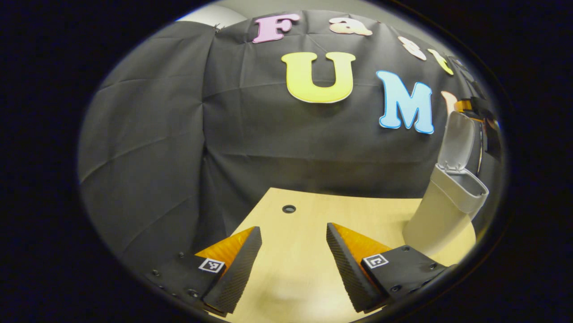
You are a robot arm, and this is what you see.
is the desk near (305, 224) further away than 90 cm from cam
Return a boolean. false
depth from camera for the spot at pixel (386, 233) 45.4 cm
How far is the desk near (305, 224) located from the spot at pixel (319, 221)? 7.3 cm
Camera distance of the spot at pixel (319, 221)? 61.4 cm
